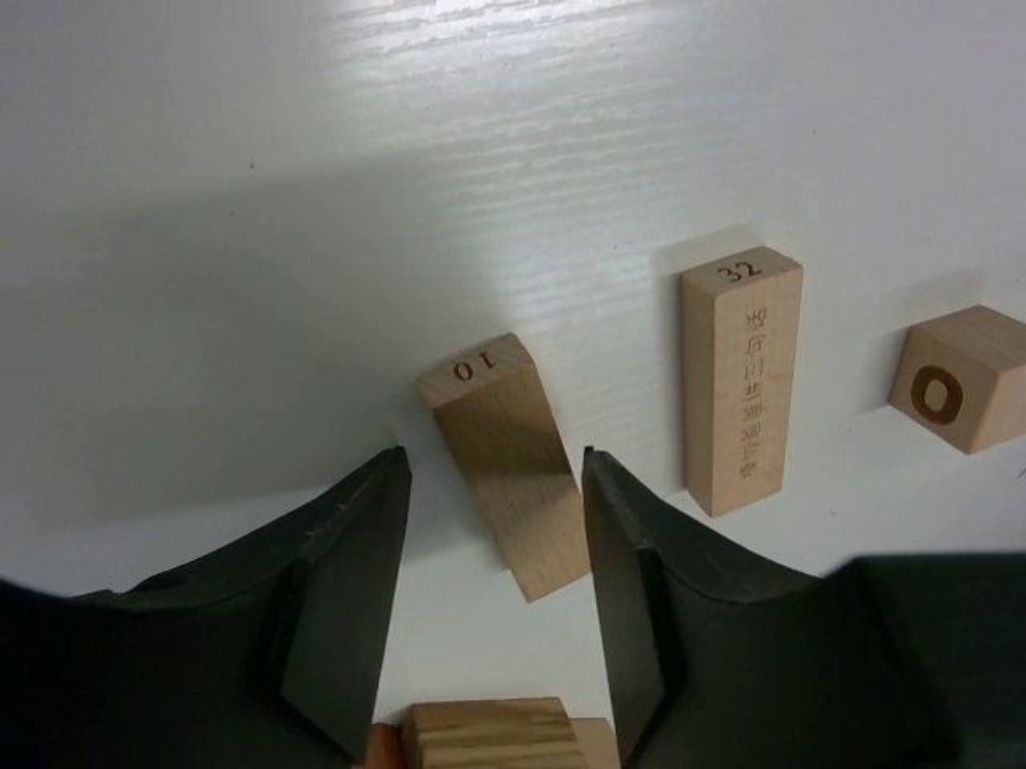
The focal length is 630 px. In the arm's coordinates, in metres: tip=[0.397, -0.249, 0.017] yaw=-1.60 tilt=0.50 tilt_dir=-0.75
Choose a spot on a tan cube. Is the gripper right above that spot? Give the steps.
Tan cube: at (959, 383)
Going straight down, the gripper lands at: (490, 463)
Gap right in the picture: about 0.139 m
Gap up in the picture: about 0.000 m
Picture right, in the arm's axes = (cos(yaw), sin(yaw)) = (cos(-1.60), sin(-1.60)) = (-0.029, -1.000)
Picture up, in the arm's axes = (-sin(yaw), cos(yaw)) = (1.000, -0.029)
Move = gap right * picture right + gap up * picture up = 0.139 * (-0.029, -1.000) + 0.000 * (1.000, -0.029) = (-0.004, -0.139) m
Goal = tip + move = (0.397, -0.249) + (-0.004, -0.139) = (0.393, -0.388) m
Length of the move = sqrt((-0.004)^2 + (-0.139)^2) = 0.139 m
Lined up (within 0.02 m)? 0.139 >= 0.02, so no
